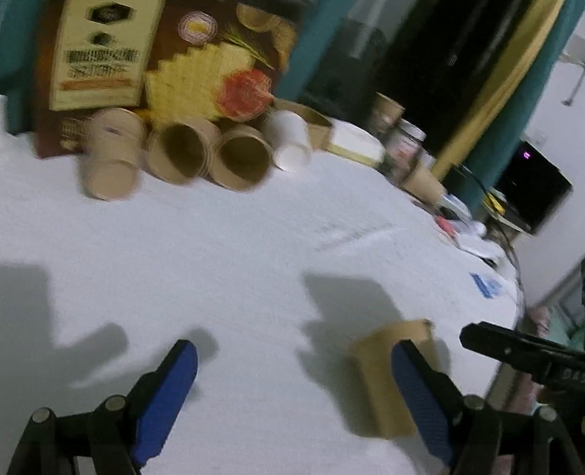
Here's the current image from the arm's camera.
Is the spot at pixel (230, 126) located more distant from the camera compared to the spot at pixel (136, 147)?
Yes
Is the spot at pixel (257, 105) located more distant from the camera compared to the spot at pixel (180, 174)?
Yes
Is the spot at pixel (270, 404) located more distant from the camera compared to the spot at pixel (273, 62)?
No
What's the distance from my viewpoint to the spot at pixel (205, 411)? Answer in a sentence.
It's 155 millimeters away.
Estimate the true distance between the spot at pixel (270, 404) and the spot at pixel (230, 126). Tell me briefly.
Just about 369 millimeters.
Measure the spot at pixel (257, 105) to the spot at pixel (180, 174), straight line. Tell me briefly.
Somewhere around 163 millimeters.
